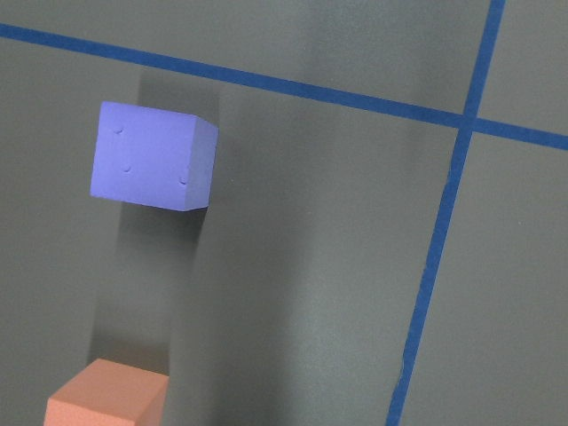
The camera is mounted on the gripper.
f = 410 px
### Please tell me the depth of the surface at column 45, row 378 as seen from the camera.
Looks like 13.1 in.

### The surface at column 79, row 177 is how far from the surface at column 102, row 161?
Best guess: 3.1 in.

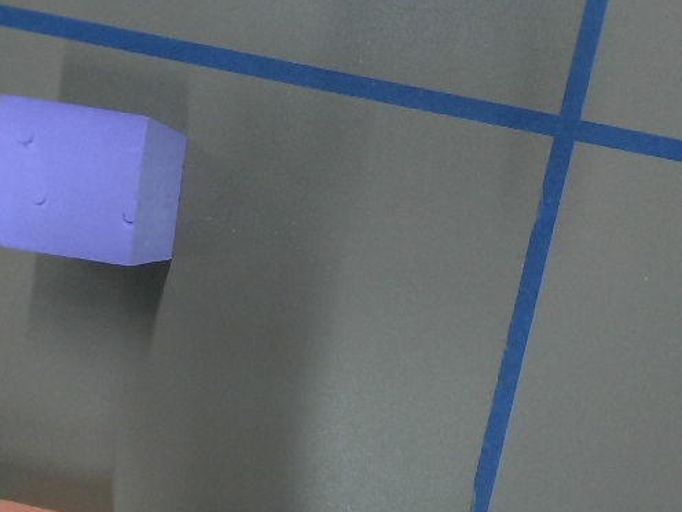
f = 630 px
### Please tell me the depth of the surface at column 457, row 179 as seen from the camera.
Looks like 12.1 in.

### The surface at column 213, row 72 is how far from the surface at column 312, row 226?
Best guess: 3.5 in.

